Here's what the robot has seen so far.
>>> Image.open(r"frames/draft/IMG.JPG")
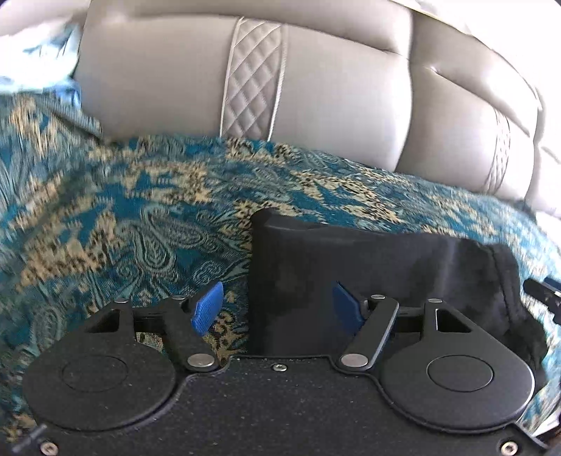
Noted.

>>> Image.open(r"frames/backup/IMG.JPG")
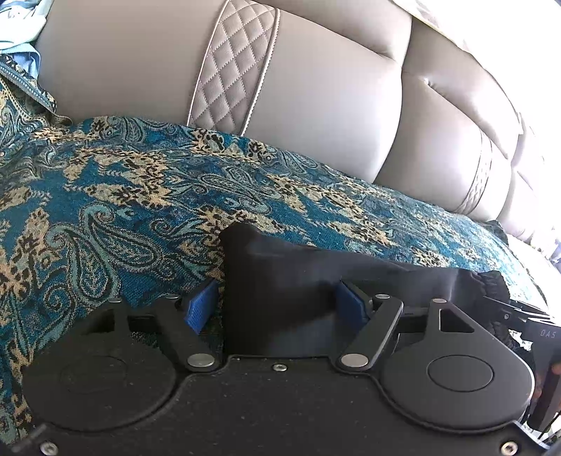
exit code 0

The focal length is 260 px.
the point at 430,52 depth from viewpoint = 16.6 inches.
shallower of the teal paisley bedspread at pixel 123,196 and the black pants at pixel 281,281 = The black pants.
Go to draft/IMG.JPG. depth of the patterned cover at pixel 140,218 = 9.3 inches.
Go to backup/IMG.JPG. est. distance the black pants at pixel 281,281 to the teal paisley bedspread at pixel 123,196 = 5.9 inches.
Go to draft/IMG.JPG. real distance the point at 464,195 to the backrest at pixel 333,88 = 14.2 inches.
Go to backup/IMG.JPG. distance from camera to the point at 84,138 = 10.0 inches.
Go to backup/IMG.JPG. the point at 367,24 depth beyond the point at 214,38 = 3.1 inches.
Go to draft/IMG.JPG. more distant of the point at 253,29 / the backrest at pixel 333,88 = The backrest at pixel 333,88.
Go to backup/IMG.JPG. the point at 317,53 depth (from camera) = 13.4 inches.
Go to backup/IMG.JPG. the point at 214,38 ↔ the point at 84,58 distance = 7.8 inches.
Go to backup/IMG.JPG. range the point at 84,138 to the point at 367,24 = 19.6 inches.
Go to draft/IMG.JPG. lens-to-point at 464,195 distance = 18.3 inches.
